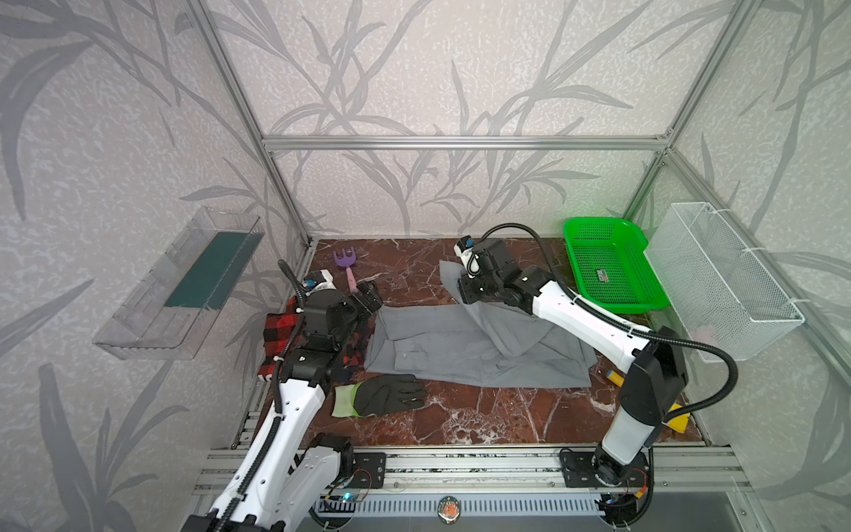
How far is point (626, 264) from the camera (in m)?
1.163
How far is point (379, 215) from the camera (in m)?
1.219
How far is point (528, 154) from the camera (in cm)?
103.8
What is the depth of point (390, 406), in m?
0.853
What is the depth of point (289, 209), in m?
1.134
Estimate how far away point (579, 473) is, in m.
0.750
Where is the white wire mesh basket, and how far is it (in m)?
(743, 310), 0.611 m
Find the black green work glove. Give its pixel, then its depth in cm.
(393, 391), 85.8 cm
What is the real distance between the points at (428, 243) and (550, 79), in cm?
65.4
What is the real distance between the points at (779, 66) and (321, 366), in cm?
107.3
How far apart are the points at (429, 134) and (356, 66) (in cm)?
25.8
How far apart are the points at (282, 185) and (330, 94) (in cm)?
35.1
